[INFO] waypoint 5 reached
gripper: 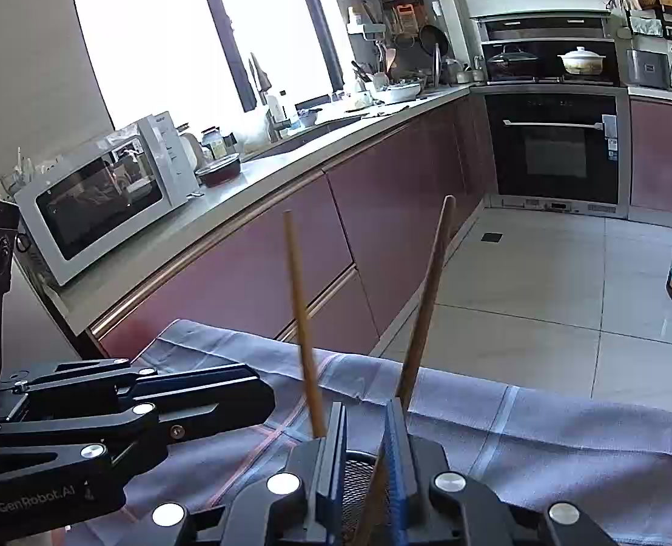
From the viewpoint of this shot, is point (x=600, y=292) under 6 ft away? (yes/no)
Yes.
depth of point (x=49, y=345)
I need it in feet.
About 1.4 ft.
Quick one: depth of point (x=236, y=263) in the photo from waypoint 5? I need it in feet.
About 2.7 ft.
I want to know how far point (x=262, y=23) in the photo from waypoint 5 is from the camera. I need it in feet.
About 5.3 ft.
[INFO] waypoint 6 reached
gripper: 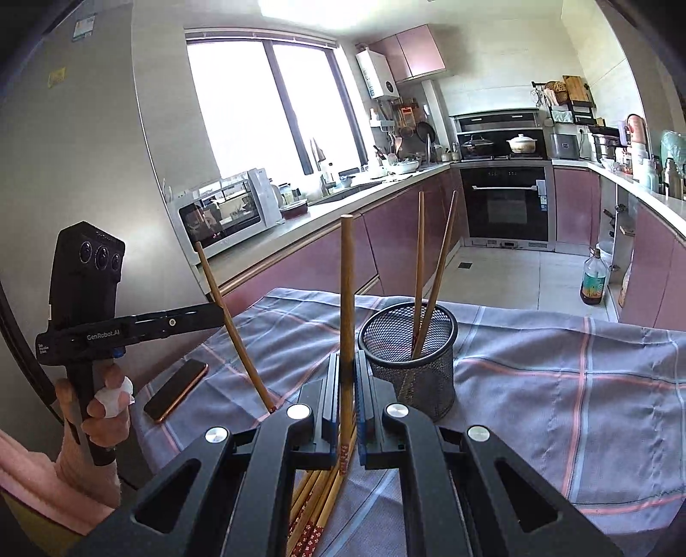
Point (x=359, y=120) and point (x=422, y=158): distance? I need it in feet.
About 2.2 ft.
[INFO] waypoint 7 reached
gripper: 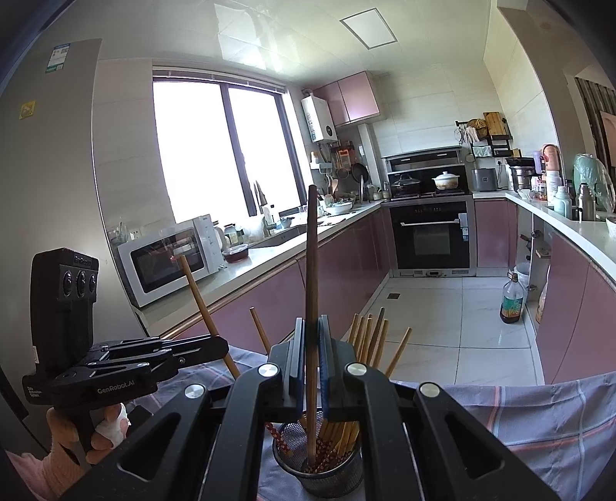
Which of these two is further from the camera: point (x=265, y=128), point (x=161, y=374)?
Point (x=265, y=128).
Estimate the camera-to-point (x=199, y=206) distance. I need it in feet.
About 4.6 ft.
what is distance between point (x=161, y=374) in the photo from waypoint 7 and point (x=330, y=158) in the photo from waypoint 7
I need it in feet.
About 8.8 ft.
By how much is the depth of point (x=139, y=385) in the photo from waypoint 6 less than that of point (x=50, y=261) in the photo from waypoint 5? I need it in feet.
0.7 ft.
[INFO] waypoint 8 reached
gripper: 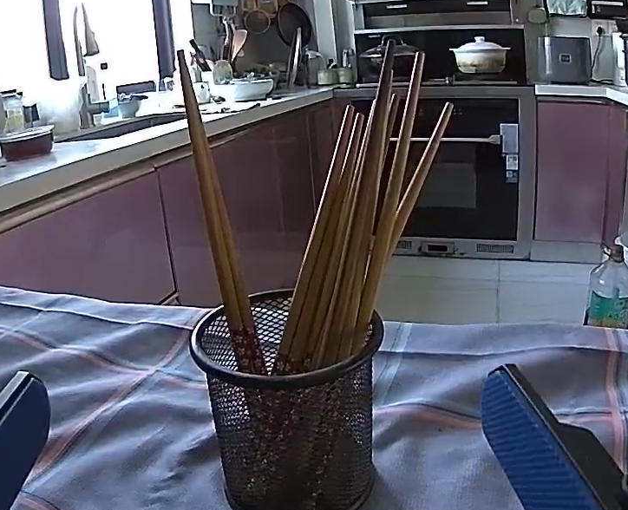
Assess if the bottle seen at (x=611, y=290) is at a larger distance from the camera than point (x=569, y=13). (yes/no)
No.
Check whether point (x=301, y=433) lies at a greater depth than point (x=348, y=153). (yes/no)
No.
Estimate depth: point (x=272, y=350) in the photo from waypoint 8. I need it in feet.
About 1.0 ft.
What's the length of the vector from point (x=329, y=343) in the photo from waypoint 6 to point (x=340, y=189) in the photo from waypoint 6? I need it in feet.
About 4.8 ft.
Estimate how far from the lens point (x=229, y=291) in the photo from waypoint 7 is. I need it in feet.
About 2.7 ft.
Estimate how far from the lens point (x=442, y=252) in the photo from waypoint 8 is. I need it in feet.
About 8.1 ft.
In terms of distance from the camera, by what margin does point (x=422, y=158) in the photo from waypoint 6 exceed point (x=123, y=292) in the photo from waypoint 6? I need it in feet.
About 5.7 ft.
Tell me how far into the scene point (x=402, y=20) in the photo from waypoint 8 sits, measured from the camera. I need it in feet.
About 8.5 ft.
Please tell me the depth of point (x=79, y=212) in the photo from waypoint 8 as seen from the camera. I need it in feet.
About 3.0 ft.
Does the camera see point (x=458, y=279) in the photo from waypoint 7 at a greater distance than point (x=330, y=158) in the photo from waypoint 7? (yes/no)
No.
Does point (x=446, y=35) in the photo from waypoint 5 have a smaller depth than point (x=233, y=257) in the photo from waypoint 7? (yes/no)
No.
